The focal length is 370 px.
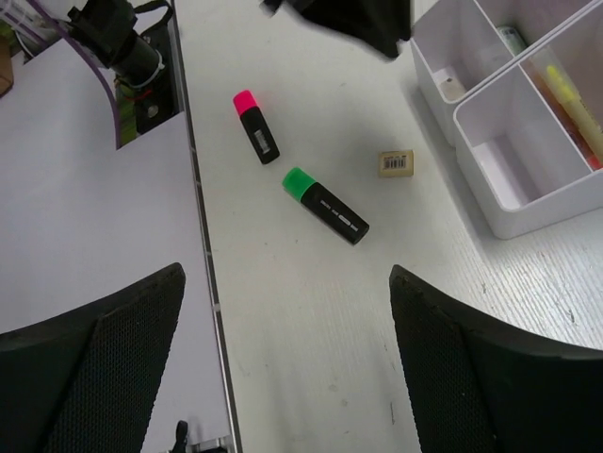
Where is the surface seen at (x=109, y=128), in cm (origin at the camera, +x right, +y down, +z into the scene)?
(-29.6, -15.9, 56.3)

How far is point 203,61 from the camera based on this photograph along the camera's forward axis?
52.8cm

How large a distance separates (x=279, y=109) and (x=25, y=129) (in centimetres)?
52.9

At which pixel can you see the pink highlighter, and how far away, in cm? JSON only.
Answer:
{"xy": [256, 127], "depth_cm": 42.8}

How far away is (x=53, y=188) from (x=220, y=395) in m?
0.446

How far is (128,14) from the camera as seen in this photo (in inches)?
17.99

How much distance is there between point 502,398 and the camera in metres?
0.066

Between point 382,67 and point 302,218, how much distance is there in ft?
0.618

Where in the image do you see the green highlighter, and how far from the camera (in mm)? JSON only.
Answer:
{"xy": [325, 204], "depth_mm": 364}

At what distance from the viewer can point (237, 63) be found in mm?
497

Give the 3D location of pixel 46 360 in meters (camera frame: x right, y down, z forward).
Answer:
(-0.048, 0.024, 0.068)

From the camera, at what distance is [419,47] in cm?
33.9

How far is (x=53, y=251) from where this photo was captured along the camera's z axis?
531 mm

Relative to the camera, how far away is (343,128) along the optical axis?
15.70 inches

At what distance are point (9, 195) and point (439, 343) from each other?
75.6cm

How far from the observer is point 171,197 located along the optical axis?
1.529 feet

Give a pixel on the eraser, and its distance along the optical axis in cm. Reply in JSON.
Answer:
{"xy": [396, 163], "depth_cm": 34.9}

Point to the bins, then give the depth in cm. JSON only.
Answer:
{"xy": [513, 227], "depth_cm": 27.6}

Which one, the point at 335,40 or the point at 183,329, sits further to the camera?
the point at 335,40

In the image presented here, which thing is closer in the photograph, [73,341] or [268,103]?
[73,341]

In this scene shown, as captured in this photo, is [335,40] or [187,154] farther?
[187,154]
